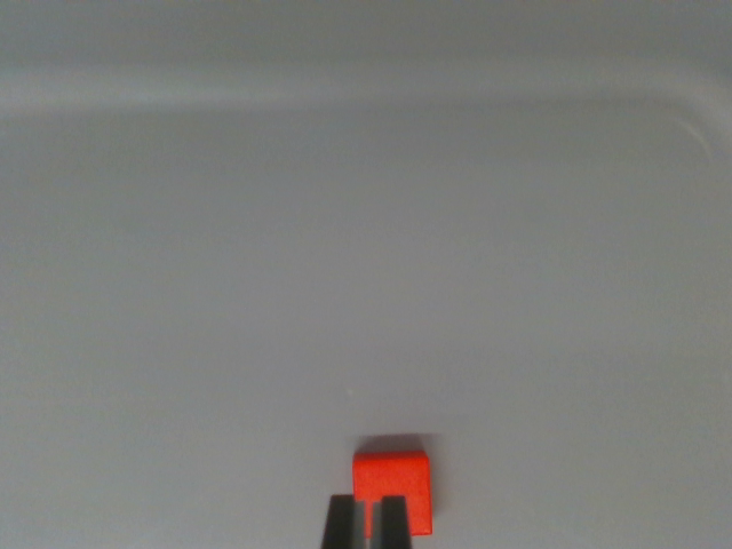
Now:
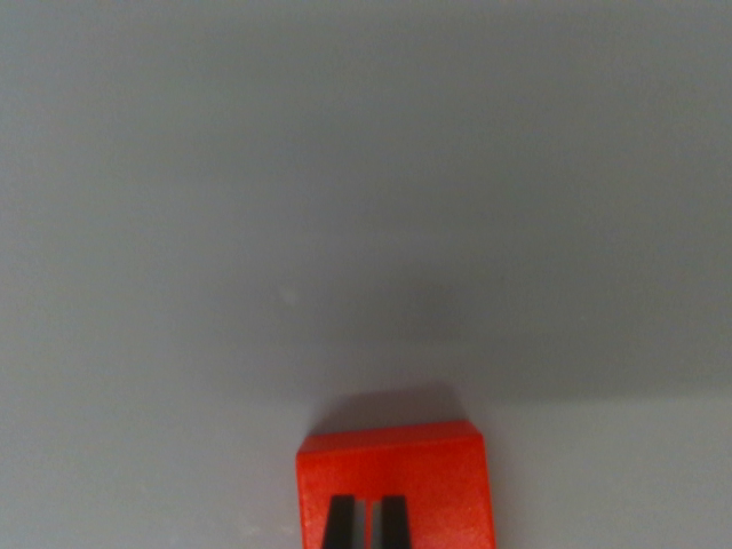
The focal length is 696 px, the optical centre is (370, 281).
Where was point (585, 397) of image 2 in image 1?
[474, 442]
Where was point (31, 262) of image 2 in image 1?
[240, 372]
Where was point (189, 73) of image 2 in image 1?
[312, 294]
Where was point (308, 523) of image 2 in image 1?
[356, 488]
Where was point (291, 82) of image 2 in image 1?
[355, 299]
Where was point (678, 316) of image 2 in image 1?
[516, 409]
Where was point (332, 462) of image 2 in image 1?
[367, 465]
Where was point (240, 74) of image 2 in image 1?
[333, 295]
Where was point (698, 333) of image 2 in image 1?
[524, 417]
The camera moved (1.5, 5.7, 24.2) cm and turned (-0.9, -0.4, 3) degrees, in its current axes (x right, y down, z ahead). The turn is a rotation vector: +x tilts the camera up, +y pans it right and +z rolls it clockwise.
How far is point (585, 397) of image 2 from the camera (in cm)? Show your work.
Same point in image 1: (474, 442)
Lens distortion: small
Corrected for the turn = (474, 442) rotated by (0.9, 0.4, -3) degrees = (487, 425)
Parallax in x = 487 - 585 = -98 px
Pixels from centre = 487 - 370 = 117 px
Depth = (focal length * move right - pixels from centre * move ahead) / parallax = (696 * 1.5 - 117 * 24.2) / (-98) = (1044 - 2831.4) / (-98) = -1787.4 / (-98) = 18.2 cm
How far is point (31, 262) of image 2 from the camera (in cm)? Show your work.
Same point in image 1: (240, 372)
Lens distortion: small
Corrected for the turn = (240, 372) rotated by (0.9, 0.4, -3) degrees = (250, 367)
Parallax in x = 250 - 31 = 219 px
Pixels from centre = 250 - 370 = -120 px
Depth = (focal length * move right - pixels from centre * move ahead) / parallax = (696 * 1.5 - (-120) * 24.2) / 219 = (1044 - (-2904)) / 219 = 3948 / 219 = 18.0 cm
